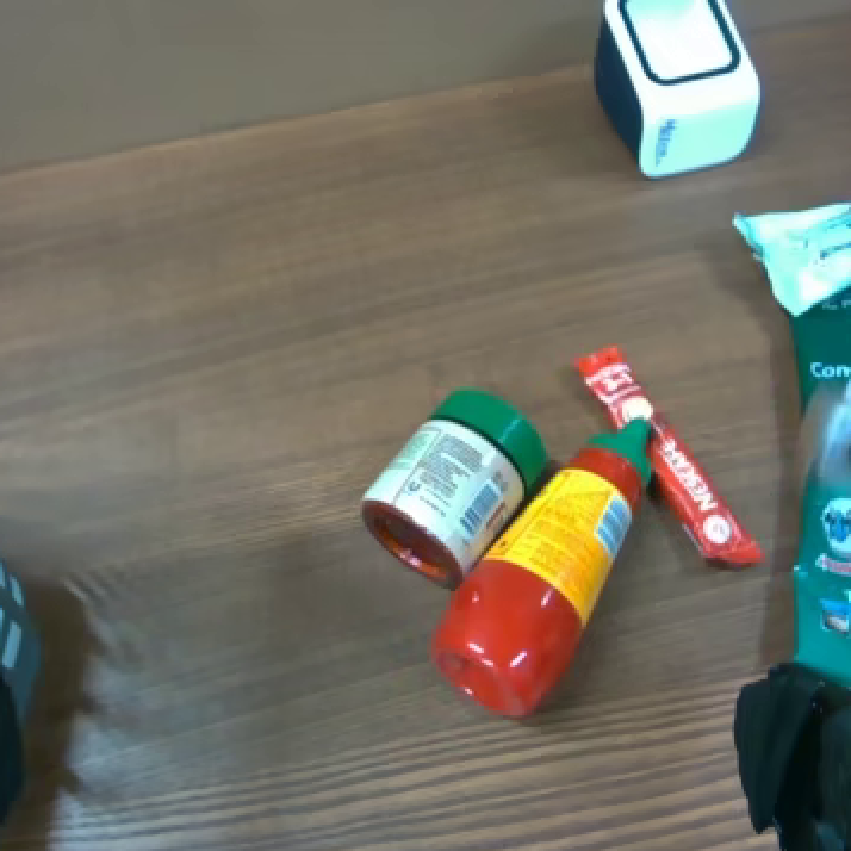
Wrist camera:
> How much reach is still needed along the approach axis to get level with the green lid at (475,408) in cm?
29.2
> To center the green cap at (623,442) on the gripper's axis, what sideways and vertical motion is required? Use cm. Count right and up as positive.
12.7, -11.9
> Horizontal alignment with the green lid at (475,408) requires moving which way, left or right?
right
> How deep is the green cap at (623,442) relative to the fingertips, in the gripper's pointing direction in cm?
30.7
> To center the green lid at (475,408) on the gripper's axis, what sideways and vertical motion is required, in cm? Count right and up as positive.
4.4, -9.3
